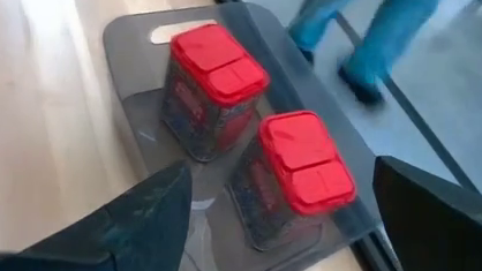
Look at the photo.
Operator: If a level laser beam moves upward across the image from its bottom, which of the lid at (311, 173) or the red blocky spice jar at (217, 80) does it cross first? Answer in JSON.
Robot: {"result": "the lid"}
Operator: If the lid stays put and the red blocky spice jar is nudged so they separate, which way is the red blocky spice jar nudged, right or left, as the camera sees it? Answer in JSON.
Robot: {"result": "left"}
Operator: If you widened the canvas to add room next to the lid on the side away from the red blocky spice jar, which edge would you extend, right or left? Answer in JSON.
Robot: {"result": "right"}
